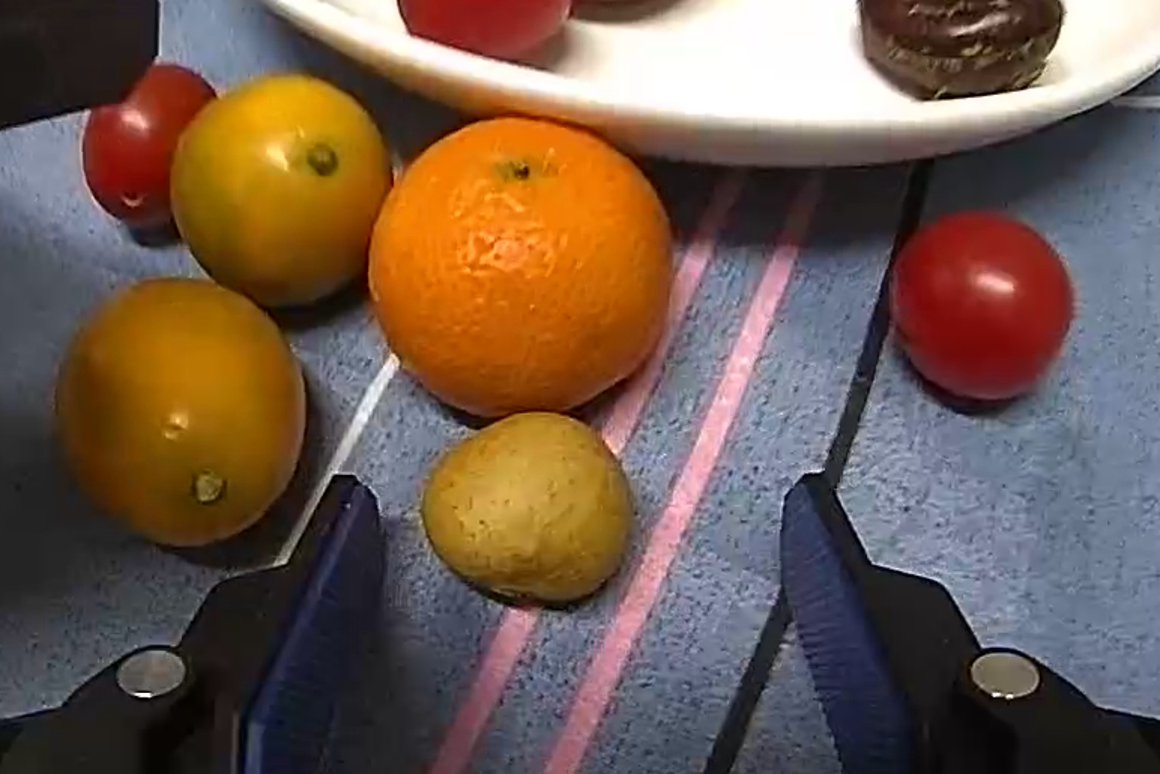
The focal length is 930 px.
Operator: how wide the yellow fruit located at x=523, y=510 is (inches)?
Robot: Something like 1.1 in.
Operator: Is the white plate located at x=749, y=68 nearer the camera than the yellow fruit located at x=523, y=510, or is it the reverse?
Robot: The yellow fruit is in front.
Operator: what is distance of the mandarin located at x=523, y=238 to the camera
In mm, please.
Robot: Its depth is about 125 mm.
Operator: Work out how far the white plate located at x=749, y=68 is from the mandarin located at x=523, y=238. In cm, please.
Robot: Around 8.0 cm, point to point.
